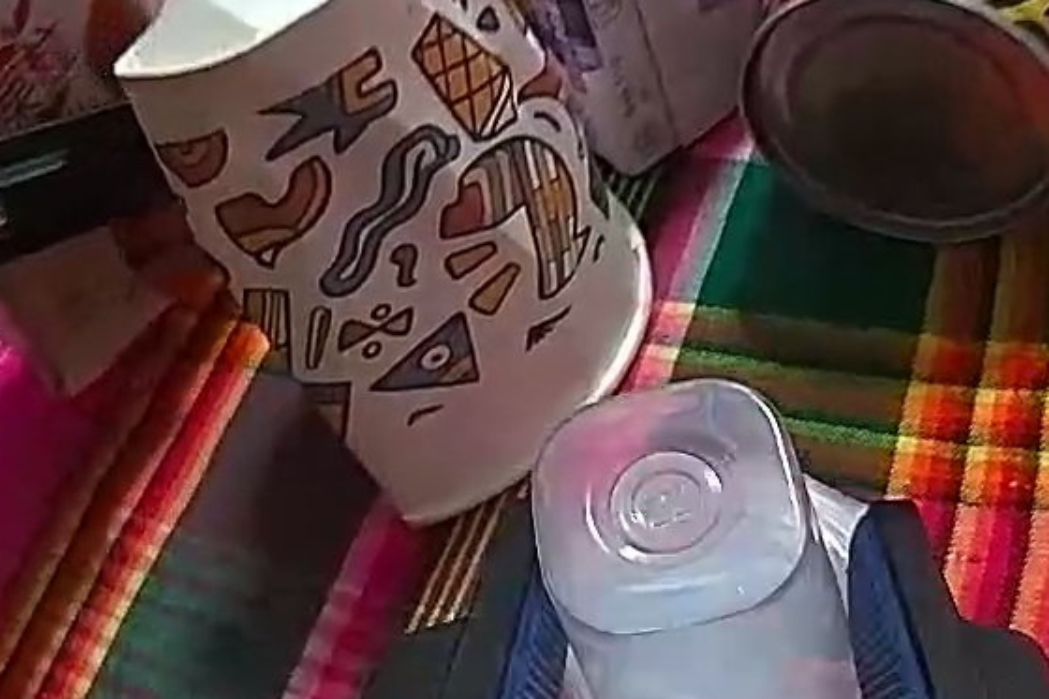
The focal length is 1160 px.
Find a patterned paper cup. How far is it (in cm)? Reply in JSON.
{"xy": [405, 173], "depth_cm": 13.8}
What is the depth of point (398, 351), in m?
0.15
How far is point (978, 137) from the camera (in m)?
0.16
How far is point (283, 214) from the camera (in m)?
0.13
